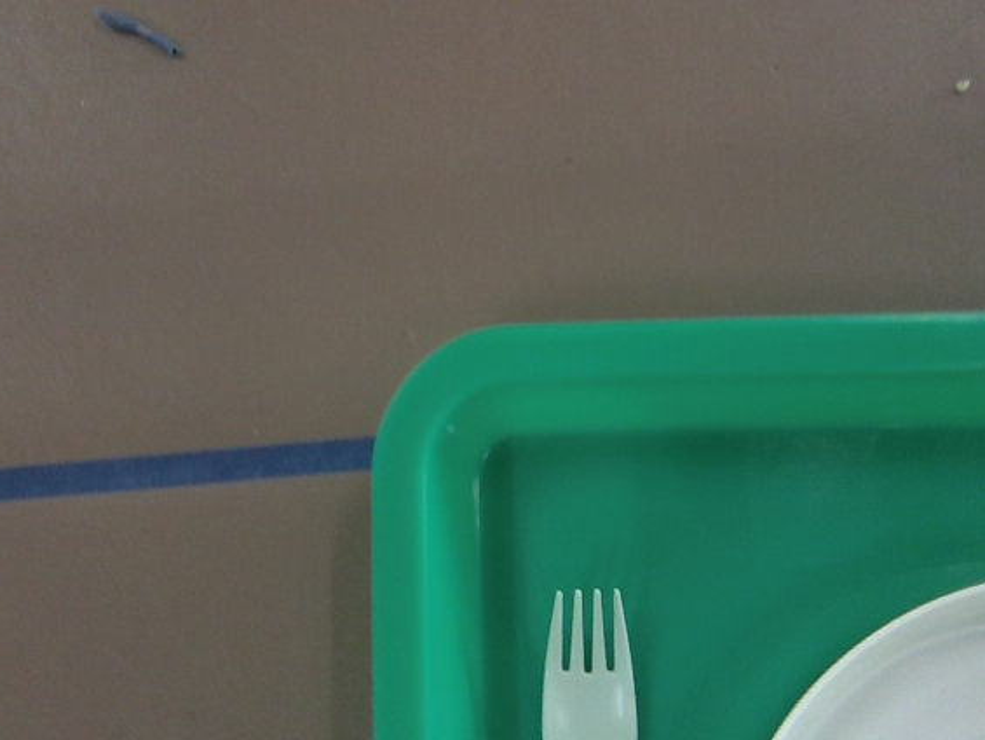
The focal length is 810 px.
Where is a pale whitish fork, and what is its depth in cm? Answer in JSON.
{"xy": [590, 719], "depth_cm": 21.8}
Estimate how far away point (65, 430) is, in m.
0.252
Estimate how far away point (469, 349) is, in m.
0.208
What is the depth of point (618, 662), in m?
0.224
